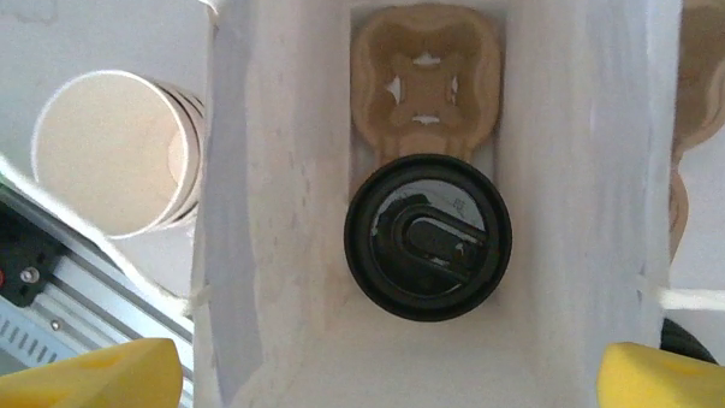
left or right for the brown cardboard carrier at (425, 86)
right
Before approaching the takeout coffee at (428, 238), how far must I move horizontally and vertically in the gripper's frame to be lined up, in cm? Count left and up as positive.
[-2, -6]
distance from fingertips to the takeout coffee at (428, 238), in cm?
15
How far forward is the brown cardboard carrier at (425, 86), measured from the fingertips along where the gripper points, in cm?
30
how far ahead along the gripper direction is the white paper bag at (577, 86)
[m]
0.10
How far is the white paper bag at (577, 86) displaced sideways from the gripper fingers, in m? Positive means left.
-0.07
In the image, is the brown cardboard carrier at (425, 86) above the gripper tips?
yes
